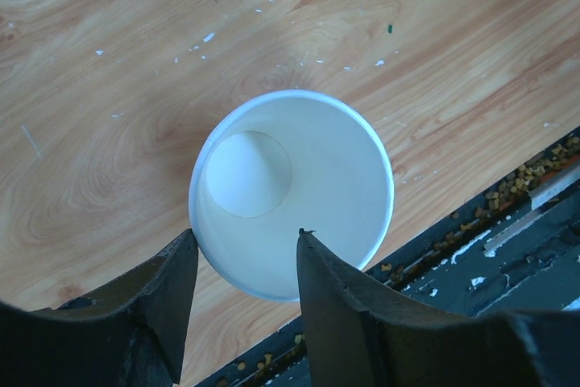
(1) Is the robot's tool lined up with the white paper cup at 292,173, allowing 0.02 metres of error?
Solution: No
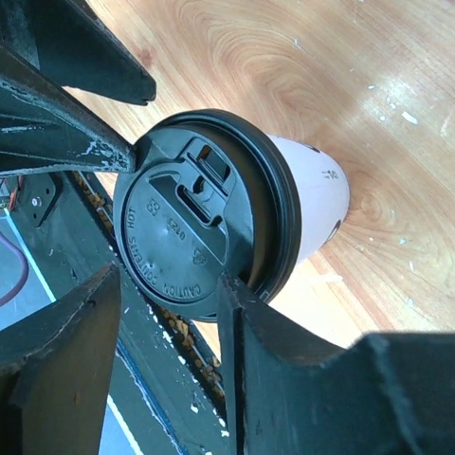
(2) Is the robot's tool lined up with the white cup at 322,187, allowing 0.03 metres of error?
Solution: No
